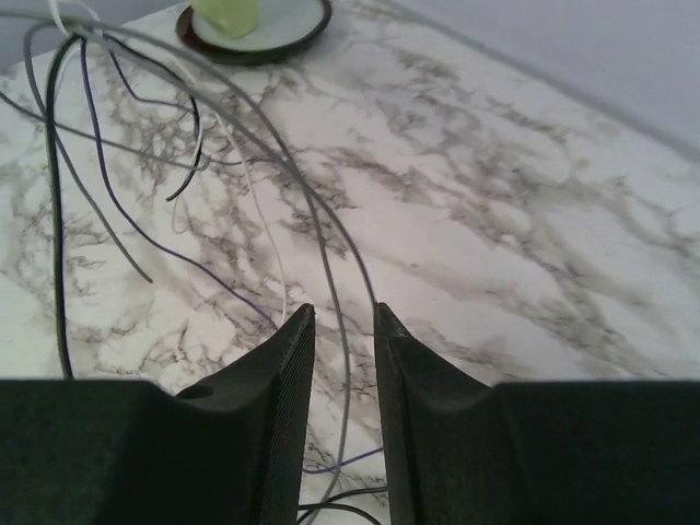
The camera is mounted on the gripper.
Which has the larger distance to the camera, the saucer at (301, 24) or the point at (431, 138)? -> saucer at (301, 24)
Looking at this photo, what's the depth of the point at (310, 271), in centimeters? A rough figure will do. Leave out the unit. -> 35
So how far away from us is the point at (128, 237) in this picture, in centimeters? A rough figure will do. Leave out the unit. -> 38
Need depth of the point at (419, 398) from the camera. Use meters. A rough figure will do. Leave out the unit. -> 0.07
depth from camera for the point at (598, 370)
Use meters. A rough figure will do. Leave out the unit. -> 0.29
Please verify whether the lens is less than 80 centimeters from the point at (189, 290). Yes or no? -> Yes.
